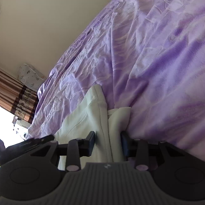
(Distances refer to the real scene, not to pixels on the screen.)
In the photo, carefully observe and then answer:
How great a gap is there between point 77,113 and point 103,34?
11.44 inches

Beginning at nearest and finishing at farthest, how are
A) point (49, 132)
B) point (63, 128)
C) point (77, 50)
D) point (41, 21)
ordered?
point (63, 128)
point (49, 132)
point (77, 50)
point (41, 21)

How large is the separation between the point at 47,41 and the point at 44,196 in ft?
6.511

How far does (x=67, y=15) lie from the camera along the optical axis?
129.7 centimetres

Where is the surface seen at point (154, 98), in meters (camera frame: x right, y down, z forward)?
(0.058, -0.004, 0.125)

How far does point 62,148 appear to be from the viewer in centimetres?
8.7

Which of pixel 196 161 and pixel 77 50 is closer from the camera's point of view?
pixel 196 161

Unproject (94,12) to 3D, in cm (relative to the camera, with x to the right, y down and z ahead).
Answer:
(-12.7, -125.4, 130.5)

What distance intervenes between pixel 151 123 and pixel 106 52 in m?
0.231

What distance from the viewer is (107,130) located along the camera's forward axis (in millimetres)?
133

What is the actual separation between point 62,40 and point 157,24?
1.786 meters

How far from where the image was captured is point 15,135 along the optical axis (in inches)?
78.49

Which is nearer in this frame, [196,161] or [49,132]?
[196,161]

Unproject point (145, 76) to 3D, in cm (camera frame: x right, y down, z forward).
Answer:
(5.5, -3.4, 14.4)

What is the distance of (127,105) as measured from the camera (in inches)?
6.31

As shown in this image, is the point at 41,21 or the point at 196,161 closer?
the point at 196,161

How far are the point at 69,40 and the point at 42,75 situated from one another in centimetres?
80.0

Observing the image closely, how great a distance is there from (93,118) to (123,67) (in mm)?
107

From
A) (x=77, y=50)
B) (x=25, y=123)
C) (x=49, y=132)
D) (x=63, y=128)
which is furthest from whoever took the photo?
(x=25, y=123)

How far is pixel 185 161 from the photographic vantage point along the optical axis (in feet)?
0.169

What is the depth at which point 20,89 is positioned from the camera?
5.461 ft

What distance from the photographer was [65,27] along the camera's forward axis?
4.650 feet

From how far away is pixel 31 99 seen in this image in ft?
5.614
